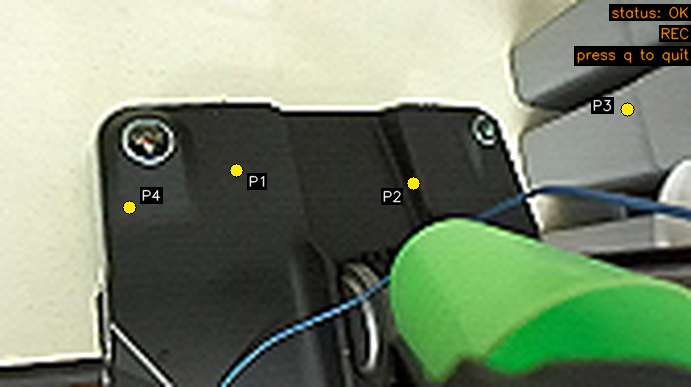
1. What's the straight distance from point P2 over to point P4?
Estimated: 15.0 in.
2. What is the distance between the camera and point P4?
About 15.7 in.
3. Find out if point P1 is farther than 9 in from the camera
Yes
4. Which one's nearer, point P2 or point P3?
Point P2 is in front.
